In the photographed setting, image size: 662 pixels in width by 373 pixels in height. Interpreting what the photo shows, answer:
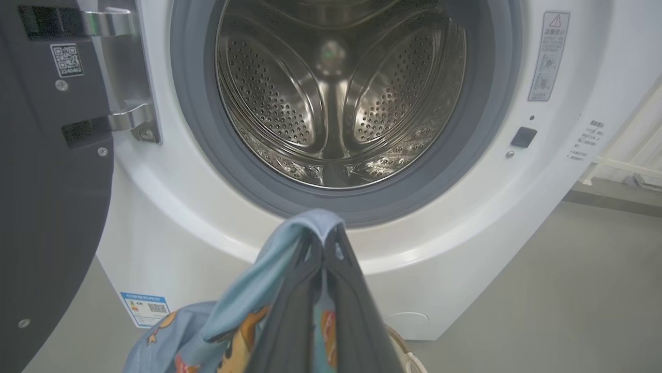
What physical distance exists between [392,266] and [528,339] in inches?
18.92

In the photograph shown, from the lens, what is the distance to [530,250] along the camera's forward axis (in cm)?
82.9

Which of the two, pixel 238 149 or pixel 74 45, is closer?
pixel 74 45

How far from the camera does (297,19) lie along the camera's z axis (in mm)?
452

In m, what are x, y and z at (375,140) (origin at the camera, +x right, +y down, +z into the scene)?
(0.107, -0.091, 0.596)

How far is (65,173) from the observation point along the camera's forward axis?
165 millimetres

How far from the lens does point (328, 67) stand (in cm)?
51.4

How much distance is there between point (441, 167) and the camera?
30.5cm

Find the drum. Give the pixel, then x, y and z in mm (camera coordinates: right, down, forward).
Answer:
(336, 92), at (14, -184, 542)

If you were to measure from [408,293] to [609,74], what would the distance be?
370mm

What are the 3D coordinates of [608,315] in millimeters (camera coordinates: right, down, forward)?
(771, 373, 657)

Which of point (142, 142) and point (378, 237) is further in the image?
point (378, 237)

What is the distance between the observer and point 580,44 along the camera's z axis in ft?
0.72

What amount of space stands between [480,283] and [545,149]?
0.24m

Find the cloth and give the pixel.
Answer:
[248, 305]

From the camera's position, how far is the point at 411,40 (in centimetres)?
49.0

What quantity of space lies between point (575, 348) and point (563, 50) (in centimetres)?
71.5

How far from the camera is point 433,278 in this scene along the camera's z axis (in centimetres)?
39.3

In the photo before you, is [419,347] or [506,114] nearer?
[506,114]
